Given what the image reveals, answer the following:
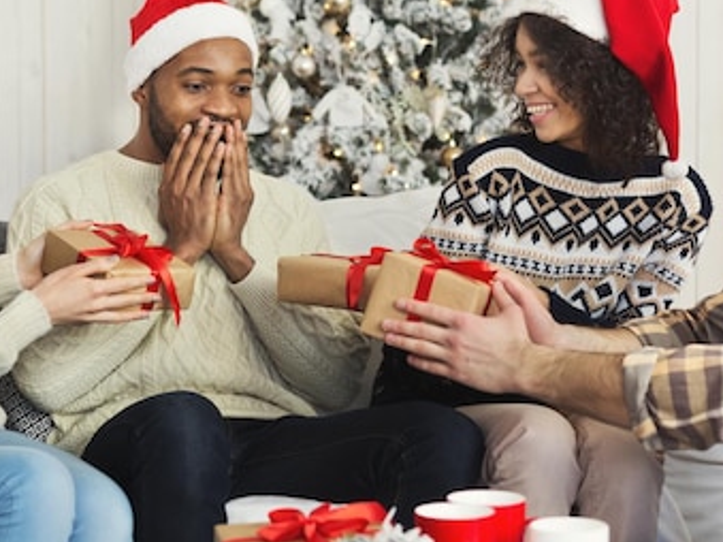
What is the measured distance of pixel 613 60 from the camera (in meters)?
2.66

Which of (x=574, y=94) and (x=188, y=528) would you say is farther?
(x=574, y=94)

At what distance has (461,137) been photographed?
13.5 feet

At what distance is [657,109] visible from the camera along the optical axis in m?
2.69

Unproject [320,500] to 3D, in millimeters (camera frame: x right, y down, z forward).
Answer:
(-60, 340, 2353)

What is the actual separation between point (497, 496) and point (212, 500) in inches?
22.9

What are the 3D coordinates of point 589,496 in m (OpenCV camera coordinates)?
(0.32, 0.32, 2.29)

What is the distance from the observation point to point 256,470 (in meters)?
2.37

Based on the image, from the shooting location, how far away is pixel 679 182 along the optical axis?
8.56 ft

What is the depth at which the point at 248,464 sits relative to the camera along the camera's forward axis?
2.38m

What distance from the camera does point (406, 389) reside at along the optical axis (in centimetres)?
254

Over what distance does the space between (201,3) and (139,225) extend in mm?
448

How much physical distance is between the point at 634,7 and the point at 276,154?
1.48 meters

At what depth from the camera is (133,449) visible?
2.21 metres

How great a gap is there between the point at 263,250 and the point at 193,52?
0.36 metres

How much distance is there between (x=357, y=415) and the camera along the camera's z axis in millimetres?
2369

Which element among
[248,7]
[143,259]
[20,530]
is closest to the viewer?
[20,530]

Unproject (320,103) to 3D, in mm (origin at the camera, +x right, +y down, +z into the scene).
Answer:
(-101, -414, 3935)

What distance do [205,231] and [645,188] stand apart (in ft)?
2.35

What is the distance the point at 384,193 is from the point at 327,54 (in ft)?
1.25

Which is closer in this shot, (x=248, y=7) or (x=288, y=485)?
(x=288, y=485)

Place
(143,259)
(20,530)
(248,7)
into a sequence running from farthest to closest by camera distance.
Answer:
1. (248,7)
2. (143,259)
3. (20,530)

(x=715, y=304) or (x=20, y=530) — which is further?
(x=715, y=304)
